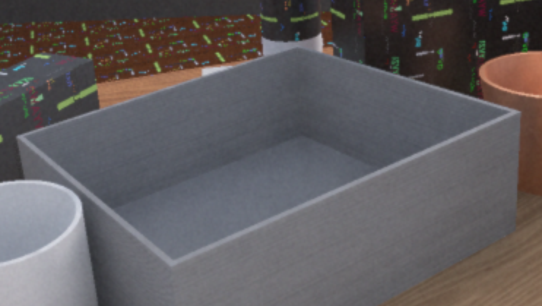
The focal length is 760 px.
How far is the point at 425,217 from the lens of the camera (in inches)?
17.97

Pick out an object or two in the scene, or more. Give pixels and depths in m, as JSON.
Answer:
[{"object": "box", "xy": [8, 113], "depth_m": 0.558}, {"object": "bin", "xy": [263, 167], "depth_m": 0.603}]

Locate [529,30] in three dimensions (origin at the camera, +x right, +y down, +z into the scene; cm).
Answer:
(20.2, -10.0, 64.7)

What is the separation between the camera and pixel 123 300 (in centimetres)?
41.5

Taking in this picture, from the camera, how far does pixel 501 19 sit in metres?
0.634

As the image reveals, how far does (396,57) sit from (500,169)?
6.17 inches

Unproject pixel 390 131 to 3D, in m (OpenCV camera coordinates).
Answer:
(0.083, -0.017, 0.568)

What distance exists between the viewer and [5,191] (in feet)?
1.432

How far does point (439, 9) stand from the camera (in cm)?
61.1

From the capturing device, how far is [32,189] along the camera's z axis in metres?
0.437

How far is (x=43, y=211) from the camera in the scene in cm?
44.3

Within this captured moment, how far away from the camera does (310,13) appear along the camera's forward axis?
2.486 feet
